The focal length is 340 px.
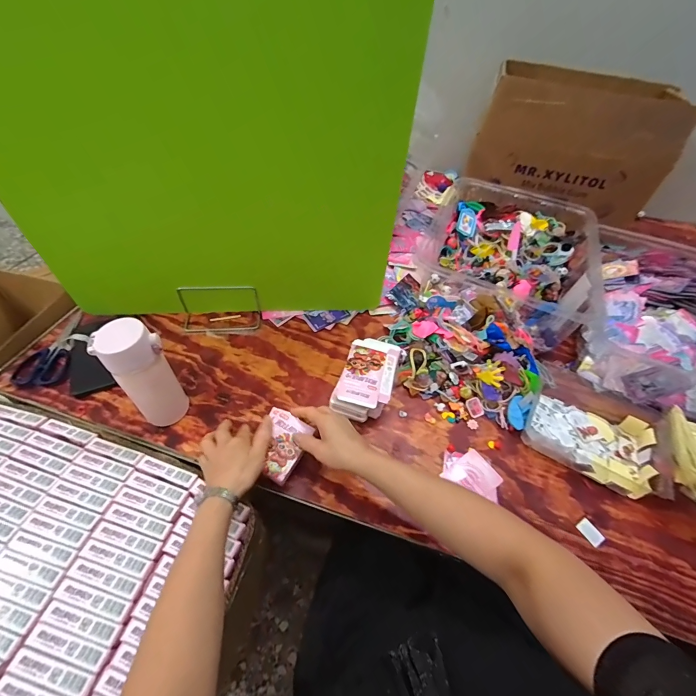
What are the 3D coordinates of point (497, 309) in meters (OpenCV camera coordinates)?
(0.296, -0.077, 0.671)

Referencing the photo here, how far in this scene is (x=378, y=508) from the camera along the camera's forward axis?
19.53 inches

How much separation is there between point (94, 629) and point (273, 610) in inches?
25.19

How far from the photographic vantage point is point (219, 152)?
57.1 cm

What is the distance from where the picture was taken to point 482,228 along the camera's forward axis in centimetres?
80.4

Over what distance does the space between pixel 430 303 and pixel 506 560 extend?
0.484 meters

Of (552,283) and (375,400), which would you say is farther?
(552,283)

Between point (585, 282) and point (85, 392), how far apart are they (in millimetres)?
939

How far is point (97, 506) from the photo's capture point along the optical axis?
0.460 m

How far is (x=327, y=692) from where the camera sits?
38.5 centimetres

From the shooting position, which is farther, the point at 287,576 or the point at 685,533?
the point at 287,576

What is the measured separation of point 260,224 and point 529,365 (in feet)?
1.850

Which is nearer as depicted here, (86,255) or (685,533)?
(685,533)

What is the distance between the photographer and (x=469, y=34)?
43.69 inches

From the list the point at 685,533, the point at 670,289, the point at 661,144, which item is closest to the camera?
the point at 685,533

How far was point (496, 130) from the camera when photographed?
36.07 inches

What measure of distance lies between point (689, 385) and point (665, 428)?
109 mm

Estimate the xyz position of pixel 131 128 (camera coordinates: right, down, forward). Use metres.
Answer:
(-0.333, -0.337, 0.522)

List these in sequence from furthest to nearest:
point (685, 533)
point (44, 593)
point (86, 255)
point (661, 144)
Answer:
1. point (661, 144)
2. point (86, 255)
3. point (685, 533)
4. point (44, 593)

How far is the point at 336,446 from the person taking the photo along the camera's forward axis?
45.0 centimetres

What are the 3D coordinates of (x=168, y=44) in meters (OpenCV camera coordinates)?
(-0.244, -0.412, 0.461)

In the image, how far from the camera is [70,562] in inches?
16.60

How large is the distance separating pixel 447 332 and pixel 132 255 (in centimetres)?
60.7
